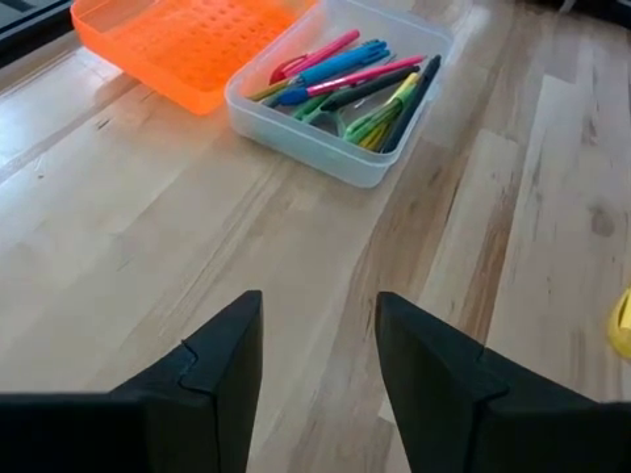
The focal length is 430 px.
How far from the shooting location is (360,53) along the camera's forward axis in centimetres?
39.4

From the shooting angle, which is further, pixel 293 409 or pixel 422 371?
pixel 293 409

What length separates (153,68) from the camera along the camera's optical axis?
302mm

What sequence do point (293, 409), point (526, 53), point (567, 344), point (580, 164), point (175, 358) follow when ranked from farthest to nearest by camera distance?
point (526, 53)
point (580, 164)
point (567, 344)
point (293, 409)
point (175, 358)

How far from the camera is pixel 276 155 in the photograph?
319 mm

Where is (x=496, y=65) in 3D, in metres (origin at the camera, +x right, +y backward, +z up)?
(0.192, -0.467, 0.183)

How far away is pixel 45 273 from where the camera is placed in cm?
22.7

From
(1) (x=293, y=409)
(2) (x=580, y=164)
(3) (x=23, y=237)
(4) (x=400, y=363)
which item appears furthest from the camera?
(2) (x=580, y=164)

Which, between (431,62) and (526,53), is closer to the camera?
(431,62)

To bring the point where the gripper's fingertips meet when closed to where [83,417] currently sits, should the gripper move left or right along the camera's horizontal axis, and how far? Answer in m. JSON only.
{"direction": "left", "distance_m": 0.021}

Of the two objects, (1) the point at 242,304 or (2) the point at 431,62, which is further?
(2) the point at 431,62

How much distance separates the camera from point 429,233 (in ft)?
0.984

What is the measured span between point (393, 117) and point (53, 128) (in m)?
0.258

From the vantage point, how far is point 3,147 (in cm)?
27.6

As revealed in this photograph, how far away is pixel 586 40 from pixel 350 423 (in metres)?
0.571

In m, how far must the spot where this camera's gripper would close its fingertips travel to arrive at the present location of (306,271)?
0.152

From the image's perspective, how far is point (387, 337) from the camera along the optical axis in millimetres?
95

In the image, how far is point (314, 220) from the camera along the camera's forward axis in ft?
0.945

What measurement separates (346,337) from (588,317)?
162 millimetres

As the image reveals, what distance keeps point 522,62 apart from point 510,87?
2.50 inches

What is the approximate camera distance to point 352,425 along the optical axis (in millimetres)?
212

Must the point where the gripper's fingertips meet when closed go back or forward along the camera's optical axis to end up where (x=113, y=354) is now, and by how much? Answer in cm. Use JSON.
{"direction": "forward", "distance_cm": 9.9}

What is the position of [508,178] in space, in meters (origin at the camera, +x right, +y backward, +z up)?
(0.154, -0.352, 0.047)

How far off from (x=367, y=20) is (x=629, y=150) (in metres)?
0.274

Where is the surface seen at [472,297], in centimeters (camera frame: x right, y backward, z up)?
(9.8, -27.3, -3.8)

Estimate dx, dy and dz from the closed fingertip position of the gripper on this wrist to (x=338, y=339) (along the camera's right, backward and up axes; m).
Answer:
(0.010, -0.128, -0.037)

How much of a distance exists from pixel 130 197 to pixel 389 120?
20.5cm
